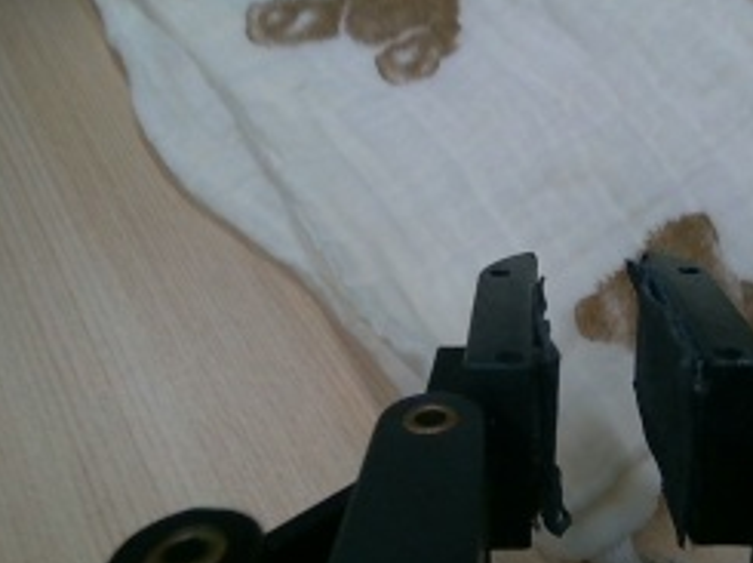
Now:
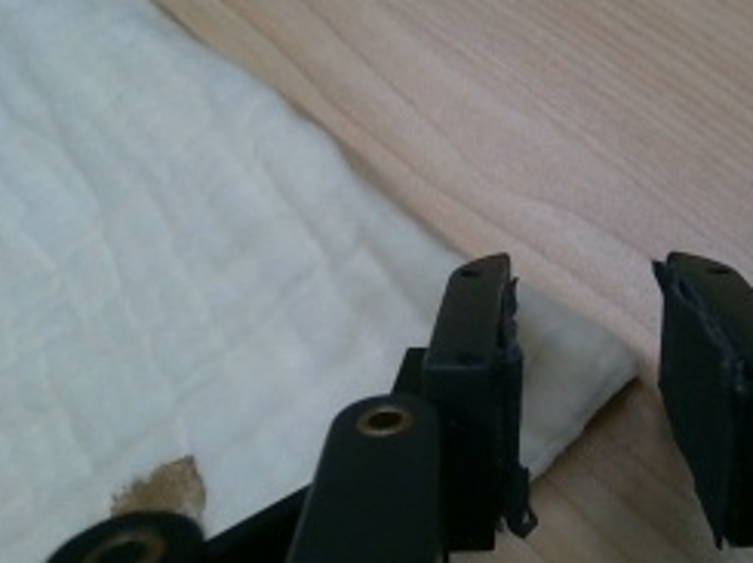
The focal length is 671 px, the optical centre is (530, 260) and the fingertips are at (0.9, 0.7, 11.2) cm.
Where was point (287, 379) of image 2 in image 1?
out of view
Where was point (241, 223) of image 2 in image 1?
[717, 65]
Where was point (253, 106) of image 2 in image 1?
out of view
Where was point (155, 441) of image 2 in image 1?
[671, 201]
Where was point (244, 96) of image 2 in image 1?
out of view
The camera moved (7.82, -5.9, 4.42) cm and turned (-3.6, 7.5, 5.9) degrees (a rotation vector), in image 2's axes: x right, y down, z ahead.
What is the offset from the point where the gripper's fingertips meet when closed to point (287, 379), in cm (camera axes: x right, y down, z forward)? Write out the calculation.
Match in image 1: out of view, so can't triangulate
Depth by eye ~ 12.1 cm
Right of the camera = (x - centre x) * depth / focal length = (287 - 530) * 12.1 / 671 = -4.4 cm
Down from the camera = (y - centre y) * depth / focal length = (379 - 260) * 12.1 / 671 = 2.1 cm
From the fingertips = (right, down, depth) - fingertips = (-4.4, 2.1, 12.1) - (0.9, 0.7, 11.2) = (-5.3, 1.4, 0.9) cm
Between the fingers? no
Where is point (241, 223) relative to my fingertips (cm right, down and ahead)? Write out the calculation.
Match in image 1: (717, 65)
Lens distortion: small
With the camera's turn undone = (717, 65) rotated by (3.6, -7.5, -5.9) degrees = (605, 10)
Disparity in x = 605 - 241 = 364 px
Pixels from centre = 605 - 530 = 75 px
Depth = (focal length * move right - pixels from centre * move ahead) / disparity = (671 * 7.82 - 75 * 4.42) / 364 = (5247.22 - 331.5) / 364 = 4915.72 / 364 = 13.5 cm
Right of the camera = (x - centre x) * depth / focal length = (241 - 530) * 13.5 / 671 = -5.8 cm
Down from the camera = (y - centre y) * depth / focal length = (223 - 260) * 13.5 / 671 = -0.7 cm
From the fingertips = (right, down, depth) - fingertips = (-5.8, -0.7, 13.5) - (0.9, 0.7, 11.2) = (-6.7, -1.4, 2.3) cm
Between the fingers? no
